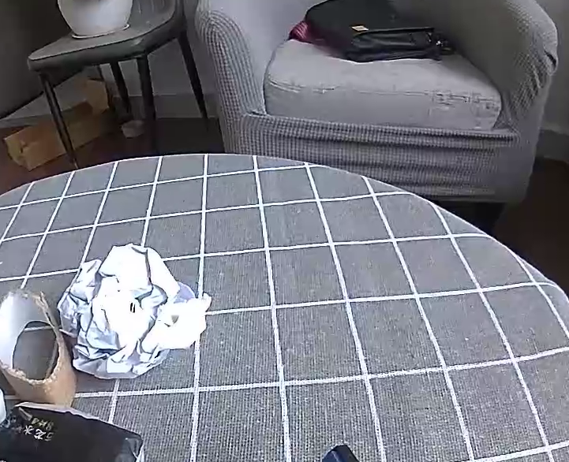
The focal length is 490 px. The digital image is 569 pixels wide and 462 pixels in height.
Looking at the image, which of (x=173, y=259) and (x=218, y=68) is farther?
(x=218, y=68)

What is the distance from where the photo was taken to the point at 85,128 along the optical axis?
64.13 inches

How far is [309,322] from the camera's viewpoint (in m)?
0.199

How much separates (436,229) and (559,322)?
8.1 centimetres

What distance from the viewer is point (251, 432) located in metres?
0.156

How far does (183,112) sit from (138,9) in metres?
0.468

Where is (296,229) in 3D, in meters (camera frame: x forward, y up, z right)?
(0.251, 0.001, 0.006)

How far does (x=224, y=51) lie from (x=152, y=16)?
2.105 feet

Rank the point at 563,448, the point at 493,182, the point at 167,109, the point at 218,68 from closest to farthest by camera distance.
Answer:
the point at 563,448, the point at 218,68, the point at 493,182, the point at 167,109

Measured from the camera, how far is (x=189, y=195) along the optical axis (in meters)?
0.284

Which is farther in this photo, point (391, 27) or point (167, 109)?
point (167, 109)

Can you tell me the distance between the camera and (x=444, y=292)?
0.690 ft

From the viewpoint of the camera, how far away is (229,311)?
205 mm

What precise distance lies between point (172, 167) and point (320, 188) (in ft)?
0.331

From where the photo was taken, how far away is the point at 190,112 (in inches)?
67.79

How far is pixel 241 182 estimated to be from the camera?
294 mm

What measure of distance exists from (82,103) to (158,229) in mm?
1687

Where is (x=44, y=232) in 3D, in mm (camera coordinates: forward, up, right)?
(265, 2, -141)

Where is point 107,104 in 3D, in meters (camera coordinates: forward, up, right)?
(1.679, 0.489, -0.624)

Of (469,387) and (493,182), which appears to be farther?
(493,182)

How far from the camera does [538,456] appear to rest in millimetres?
142

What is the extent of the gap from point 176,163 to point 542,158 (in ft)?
4.787

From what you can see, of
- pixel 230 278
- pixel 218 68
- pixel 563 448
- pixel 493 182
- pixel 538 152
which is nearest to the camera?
pixel 563 448
